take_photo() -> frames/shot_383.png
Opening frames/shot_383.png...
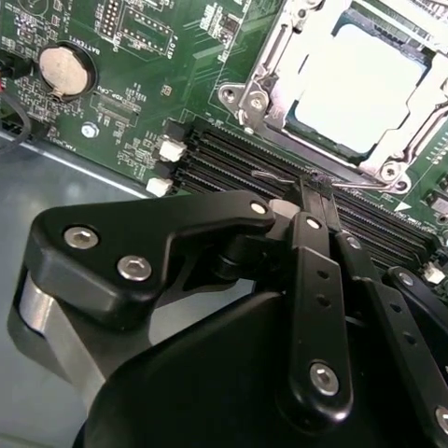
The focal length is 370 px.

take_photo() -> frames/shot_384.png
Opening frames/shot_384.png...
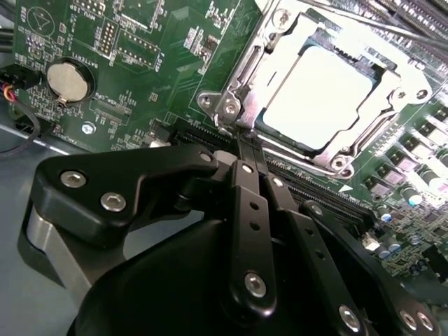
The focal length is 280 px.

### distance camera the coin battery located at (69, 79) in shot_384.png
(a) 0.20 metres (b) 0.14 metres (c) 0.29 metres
(b) 0.14 metres

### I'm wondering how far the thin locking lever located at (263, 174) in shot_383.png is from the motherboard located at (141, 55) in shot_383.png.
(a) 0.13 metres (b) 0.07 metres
(b) 0.07 metres

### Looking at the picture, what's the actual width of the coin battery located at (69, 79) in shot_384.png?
0.02 metres.

